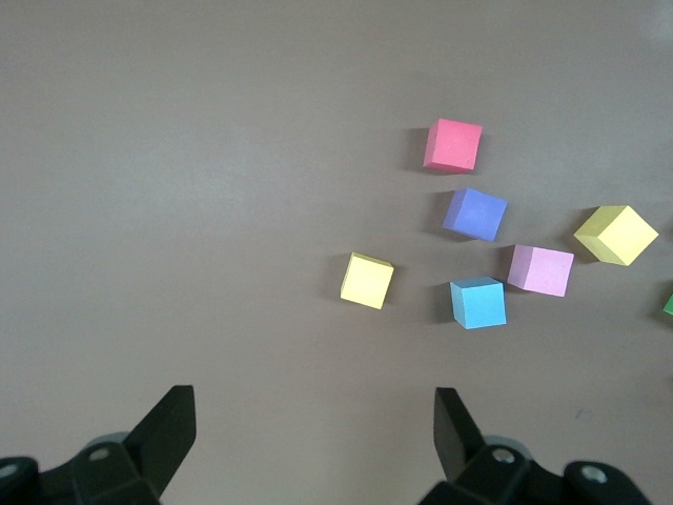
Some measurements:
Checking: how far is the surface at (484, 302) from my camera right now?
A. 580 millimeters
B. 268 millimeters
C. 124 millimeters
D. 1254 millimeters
A.
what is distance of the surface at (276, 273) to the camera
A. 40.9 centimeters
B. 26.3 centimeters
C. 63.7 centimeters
C.
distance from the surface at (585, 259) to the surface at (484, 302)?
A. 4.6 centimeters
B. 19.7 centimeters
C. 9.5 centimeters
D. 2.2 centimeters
B.
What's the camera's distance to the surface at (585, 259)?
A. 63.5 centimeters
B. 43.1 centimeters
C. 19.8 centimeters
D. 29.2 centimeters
A.
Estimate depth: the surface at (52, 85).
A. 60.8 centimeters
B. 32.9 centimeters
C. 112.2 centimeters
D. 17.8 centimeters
A.
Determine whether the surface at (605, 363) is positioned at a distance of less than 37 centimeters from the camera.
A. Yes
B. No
B.
